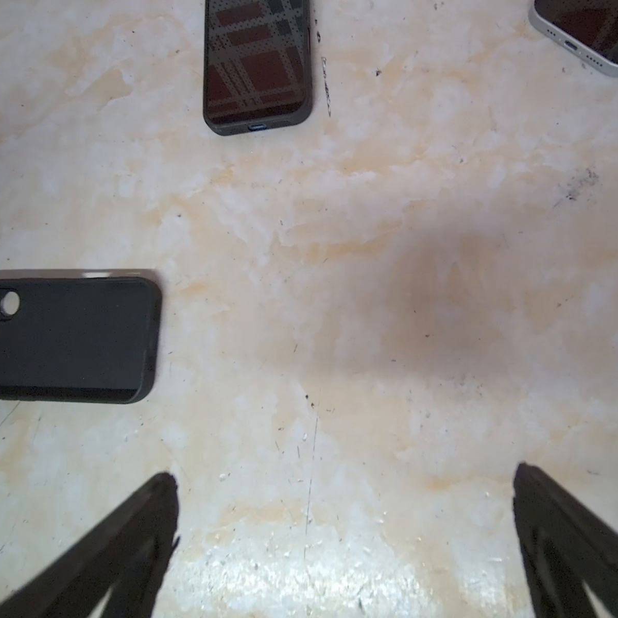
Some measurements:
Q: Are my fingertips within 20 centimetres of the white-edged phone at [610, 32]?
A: no
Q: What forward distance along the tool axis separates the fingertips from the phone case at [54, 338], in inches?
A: 5.3
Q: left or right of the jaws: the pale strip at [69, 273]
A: left
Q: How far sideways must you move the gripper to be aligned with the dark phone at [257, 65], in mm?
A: 55 to the left
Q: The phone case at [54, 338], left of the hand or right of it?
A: left
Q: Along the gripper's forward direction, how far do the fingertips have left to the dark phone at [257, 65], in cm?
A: 21.1
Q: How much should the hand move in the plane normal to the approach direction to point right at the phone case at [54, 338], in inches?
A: 7.5 to the left, then 1.4 down
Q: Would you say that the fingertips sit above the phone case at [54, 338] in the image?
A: no
